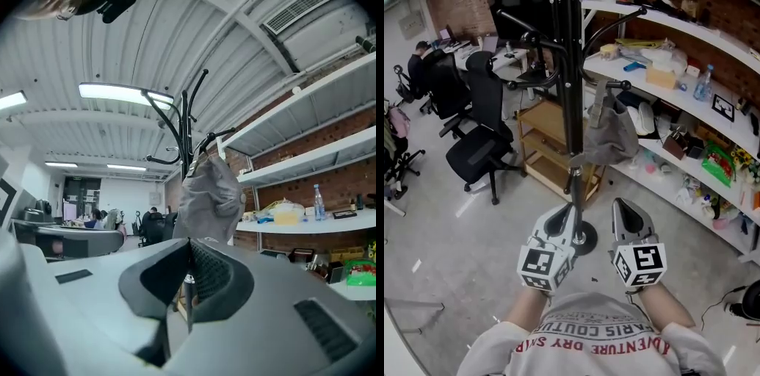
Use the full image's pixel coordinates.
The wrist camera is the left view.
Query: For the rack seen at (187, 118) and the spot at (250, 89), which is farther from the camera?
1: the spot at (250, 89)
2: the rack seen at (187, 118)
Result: 1
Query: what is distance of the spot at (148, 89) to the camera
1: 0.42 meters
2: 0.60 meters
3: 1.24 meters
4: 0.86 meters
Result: 3
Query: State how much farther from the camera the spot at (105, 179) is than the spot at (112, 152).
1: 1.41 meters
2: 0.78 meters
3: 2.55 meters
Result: 1
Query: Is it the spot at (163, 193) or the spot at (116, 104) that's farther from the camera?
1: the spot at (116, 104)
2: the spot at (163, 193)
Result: 2
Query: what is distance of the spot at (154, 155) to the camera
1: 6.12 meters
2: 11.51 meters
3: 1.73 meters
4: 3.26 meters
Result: 4
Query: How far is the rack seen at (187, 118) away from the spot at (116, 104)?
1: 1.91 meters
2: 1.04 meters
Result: 1
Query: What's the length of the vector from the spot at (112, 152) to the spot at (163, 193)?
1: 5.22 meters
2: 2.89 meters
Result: 2
